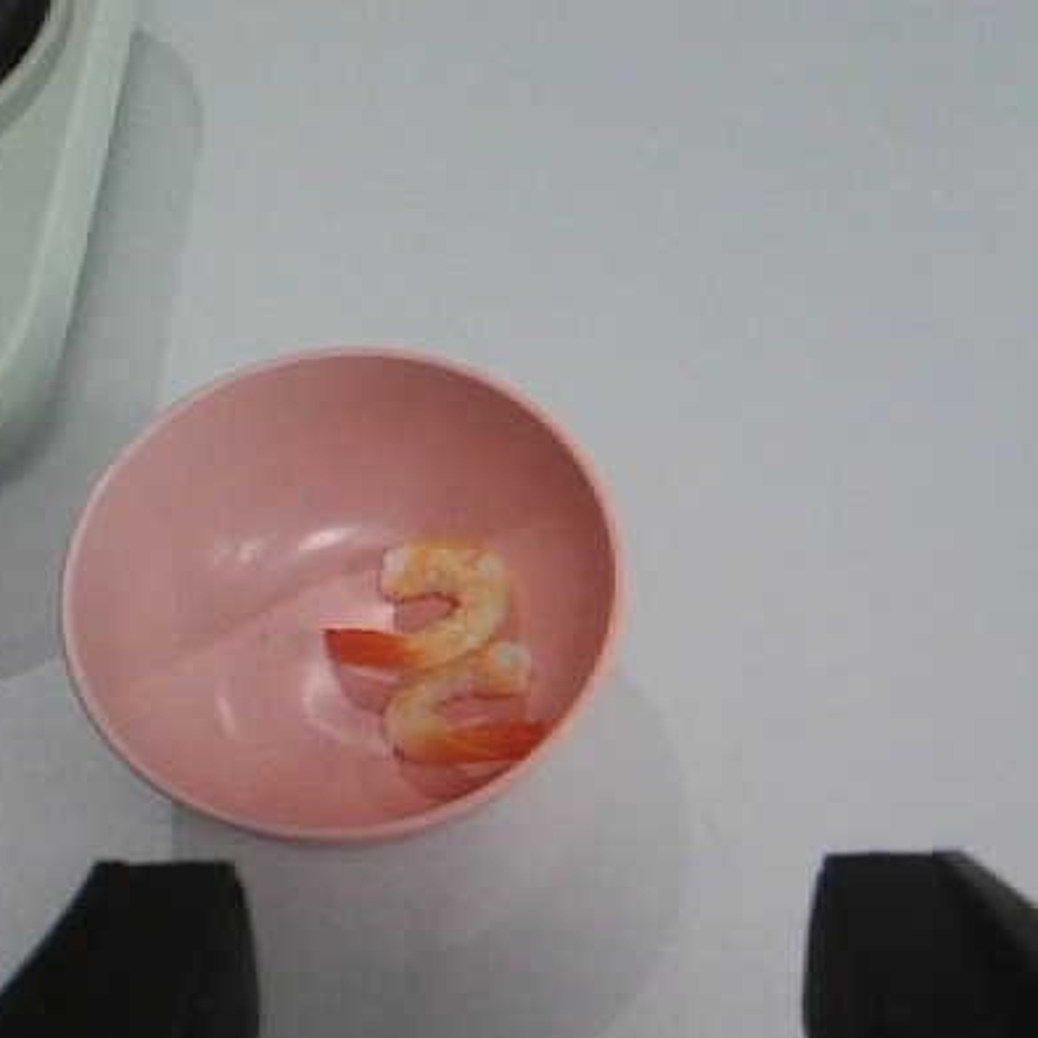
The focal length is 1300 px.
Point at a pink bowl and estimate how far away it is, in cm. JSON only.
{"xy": [236, 529], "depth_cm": 36.0}
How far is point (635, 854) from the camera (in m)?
0.344
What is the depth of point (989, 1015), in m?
0.093
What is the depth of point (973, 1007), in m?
0.093
